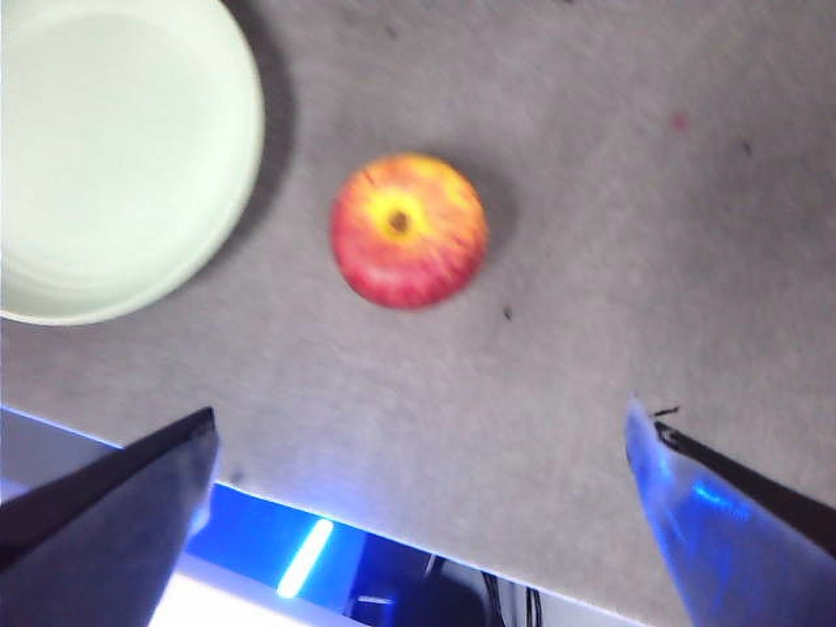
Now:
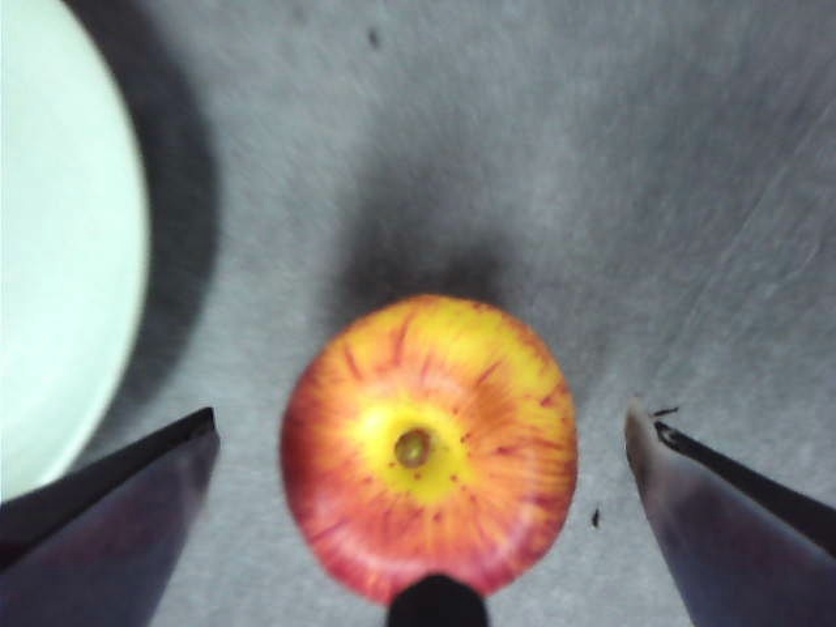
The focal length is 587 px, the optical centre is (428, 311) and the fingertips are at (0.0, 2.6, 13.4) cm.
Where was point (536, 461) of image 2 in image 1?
[457, 222]
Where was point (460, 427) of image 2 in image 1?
[421, 208]
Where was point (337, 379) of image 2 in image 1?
[362, 185]
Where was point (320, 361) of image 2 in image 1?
[352, 177]
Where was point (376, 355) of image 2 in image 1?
[382, 175]
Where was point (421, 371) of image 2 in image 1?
[403, 181]
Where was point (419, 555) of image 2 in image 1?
[398, 268]
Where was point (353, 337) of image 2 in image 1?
[369, 166]
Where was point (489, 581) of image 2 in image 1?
[434, 285]
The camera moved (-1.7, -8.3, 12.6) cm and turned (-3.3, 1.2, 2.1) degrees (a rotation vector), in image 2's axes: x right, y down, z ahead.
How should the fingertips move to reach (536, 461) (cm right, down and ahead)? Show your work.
Same point in image 1: (457, 222)
Lens distortion: small
Without the rotation = (457, 222) rotated by (3.3, -1.2, -2.1) degrees = (441, 186)
Shift in y = 186 - 461 = -275 px
Pixels from centre = 186 - 311 = -125 px
Depth = (focal length * move down - pixels from centre * move ahead) / shift = (587 * (-8.3) - (-125) * 12.6) / (-275) = (-4872.1 - (-1575)) / (-275) = -3297.1 / (-275) = 12.0 cm
Right of the camera = (x - centre x) * depth / focal length = (536 - 428) * 12.0 / 587 = 2.2 cm
Down from the camera = (y - centre y) * depth / focal length = (461 - 311) * 12.0 / 587 = 3.1 cm
From the fingertips = (right, down, depth) - fingertips = (2.2, 3.1, 12.0) - (0.0, 2.6, 13.4) = (2.2, 0.5, -1.4) cm
Between the fingers? maybe
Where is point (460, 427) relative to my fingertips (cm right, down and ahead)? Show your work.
Same point in image 1: (421, 208)
Lens distortion: small
Without the rotation = (421, 208) rotated by (3.3, -1.2, -2.1) degrees = (404, 173)
Shift in y = 173 - 427 = -254 px
Pixels from centre = 173 - 311 = -138 px
Depth = (focal length * move down - pixels from centre * move ahead) / shift = (587 * (-8.3) - (-138) * 12.6) / (-254) = (-4872.1 - (-1738.8)) / (-254) = -3133.3 / (-254) = 12.3 cm
Right of the camera = (x - centre x) * depth / focal length = (460 - 428) * 12.3 / 587 = 0.7 cm
Down from the camera = (y - centre y) * depth / focal length = (427 - 311) * 12.3 / 587 = 2.4 cm
From the fingertips = (right, down, depth) - fingertips = (0.7, 2.4, 12.3) - (0.0, 2.6, 13.4) = (0.7, -0.2, -1.1) cm
Between the fingers? yes
